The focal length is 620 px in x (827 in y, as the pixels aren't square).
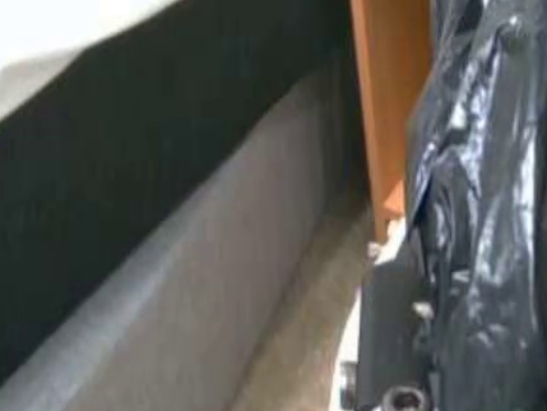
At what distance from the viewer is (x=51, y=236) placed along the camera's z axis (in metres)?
0.41

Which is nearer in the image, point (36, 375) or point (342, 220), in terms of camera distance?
point (36, 375)

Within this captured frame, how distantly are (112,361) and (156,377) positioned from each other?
54mm

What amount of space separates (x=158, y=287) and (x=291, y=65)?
0.640 ft

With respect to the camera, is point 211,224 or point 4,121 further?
point 211,224

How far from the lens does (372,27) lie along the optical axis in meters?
0.56

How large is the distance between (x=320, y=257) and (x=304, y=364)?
0.366 ft

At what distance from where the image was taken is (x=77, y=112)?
0.40 metres

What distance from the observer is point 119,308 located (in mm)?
457

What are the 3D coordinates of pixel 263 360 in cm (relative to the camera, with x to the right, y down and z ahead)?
(-0.8, 11.8, 63.5)

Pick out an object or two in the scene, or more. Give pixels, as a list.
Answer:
- crinkly black liner bag (509,176)

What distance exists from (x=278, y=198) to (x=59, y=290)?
237mm

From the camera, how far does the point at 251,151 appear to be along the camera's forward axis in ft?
1.81

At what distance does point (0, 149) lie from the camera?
0.36 m

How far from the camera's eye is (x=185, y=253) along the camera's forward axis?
0.50 m

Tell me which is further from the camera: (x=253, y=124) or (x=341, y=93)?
(x=341, y=93)

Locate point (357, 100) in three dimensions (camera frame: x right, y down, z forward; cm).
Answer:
(9.9, -9.0, 71.4)

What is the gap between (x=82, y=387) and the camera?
431 millimetres
